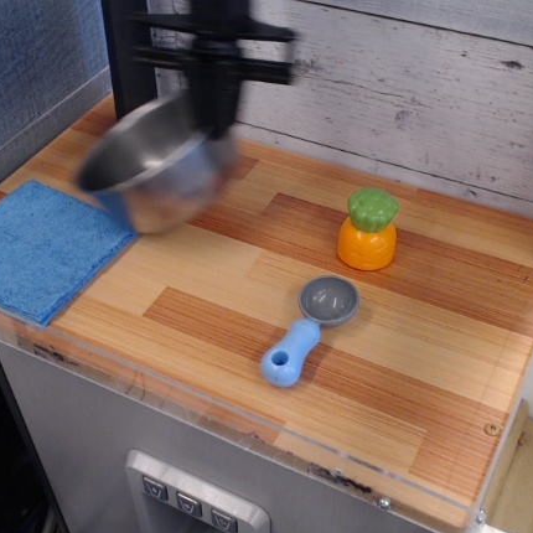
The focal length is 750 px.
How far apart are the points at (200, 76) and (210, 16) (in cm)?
3.6
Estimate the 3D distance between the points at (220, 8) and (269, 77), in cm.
4.9
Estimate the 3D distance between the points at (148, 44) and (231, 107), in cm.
6.8
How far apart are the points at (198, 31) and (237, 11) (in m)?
0.025
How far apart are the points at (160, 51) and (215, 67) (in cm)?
4.2
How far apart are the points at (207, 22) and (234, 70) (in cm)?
3.1
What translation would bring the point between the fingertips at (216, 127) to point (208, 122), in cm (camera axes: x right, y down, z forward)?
-0.5, -0.3, 0.1
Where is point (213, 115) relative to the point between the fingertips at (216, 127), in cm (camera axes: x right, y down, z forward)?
-0.2, -0.9, 0.6
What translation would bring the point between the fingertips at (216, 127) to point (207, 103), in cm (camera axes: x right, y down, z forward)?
-0.5, -1.3, -0.8
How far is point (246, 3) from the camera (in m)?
0.453
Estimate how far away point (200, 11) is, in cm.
44.1
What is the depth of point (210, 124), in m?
0.493
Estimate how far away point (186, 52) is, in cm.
45.7
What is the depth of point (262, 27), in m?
0.452
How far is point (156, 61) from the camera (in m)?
0.475
